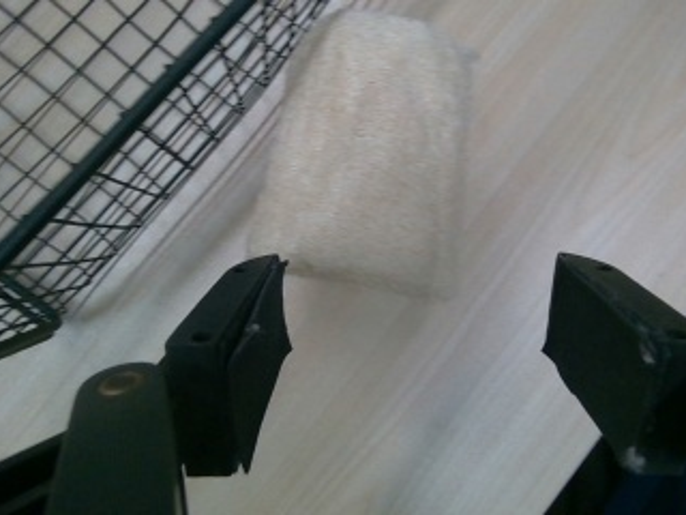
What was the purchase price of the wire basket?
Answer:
The photo does not show that.
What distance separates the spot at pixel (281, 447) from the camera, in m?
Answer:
about 0.185 metres
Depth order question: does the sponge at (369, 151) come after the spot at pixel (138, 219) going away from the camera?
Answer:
no
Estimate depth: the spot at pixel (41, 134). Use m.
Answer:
about 0.167 metres
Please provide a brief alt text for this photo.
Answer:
Gripper near a beige pad and a wire basket
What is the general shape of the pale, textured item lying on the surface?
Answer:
It is roughly rectangular, with somewhat rounded corners at one end.
